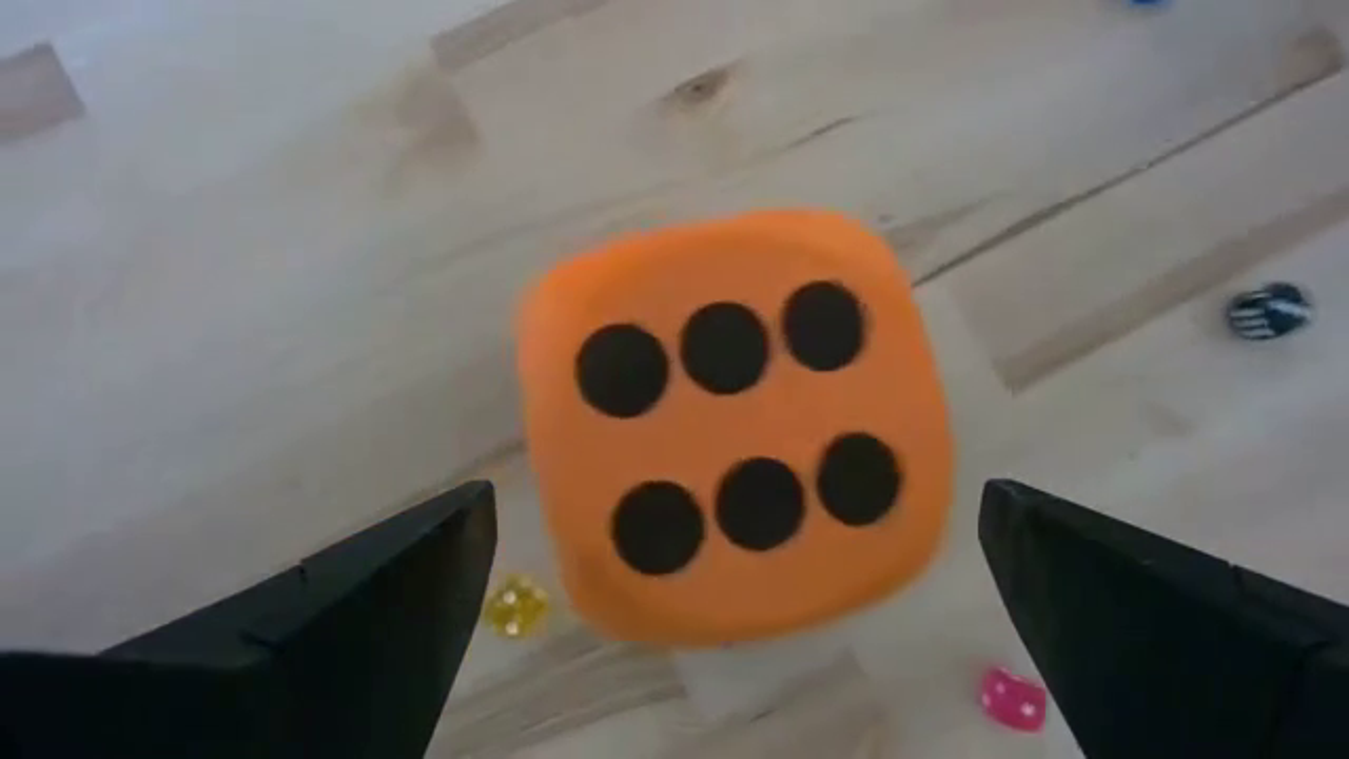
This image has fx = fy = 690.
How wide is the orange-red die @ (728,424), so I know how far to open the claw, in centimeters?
Probably around 7.6cm.
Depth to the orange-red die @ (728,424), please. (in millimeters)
124mm, roughly.
